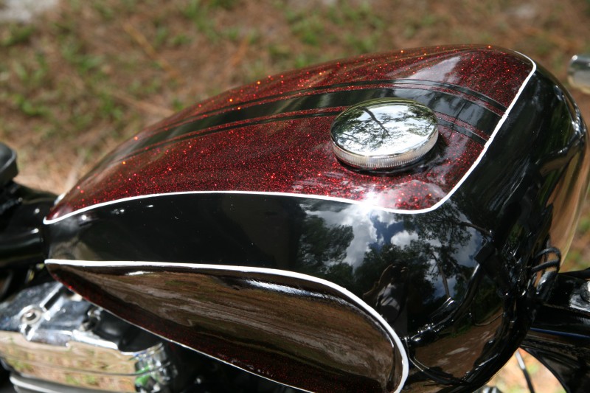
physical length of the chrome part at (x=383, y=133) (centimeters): 7.4
